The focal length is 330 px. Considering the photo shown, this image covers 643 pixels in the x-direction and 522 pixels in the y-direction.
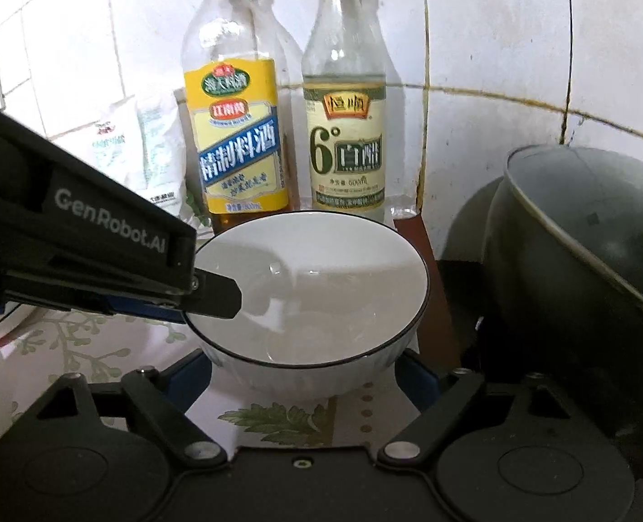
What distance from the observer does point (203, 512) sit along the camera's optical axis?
39 millimetres

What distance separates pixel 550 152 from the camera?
19.3 centimetres

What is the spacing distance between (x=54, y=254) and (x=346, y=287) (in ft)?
0.49

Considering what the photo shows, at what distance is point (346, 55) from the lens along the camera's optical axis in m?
0.22

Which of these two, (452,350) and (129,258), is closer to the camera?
(129,258)

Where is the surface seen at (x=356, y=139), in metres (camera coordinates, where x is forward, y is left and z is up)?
(0.243, -0.027, 0.092)

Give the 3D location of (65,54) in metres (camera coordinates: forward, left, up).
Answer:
(0.249, 0.290, 0.248)

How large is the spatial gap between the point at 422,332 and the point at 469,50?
24.9 centimetres

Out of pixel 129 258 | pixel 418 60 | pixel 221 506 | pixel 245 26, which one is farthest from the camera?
pixel 418 60

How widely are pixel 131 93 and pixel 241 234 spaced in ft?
0.83

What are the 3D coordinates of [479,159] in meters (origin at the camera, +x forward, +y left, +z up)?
(0.300, -0.159, 0.102)

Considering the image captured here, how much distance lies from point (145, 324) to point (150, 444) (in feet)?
0.64

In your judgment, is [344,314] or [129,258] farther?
[344,314]

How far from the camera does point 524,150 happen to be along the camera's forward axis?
20.5cm

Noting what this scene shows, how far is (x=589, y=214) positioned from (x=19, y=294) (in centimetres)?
25.2

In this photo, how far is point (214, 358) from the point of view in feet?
0.39

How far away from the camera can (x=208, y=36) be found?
0.21 m

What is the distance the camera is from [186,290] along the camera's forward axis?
0.294 ft

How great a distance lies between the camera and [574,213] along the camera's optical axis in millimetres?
122

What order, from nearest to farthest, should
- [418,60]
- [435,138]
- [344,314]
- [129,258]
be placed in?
[129,258]
[344,314]
[418,60]
[435,138]

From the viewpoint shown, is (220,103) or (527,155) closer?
(527,155)

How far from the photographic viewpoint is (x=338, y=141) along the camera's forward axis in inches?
9.61

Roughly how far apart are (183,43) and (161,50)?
0.086 ft
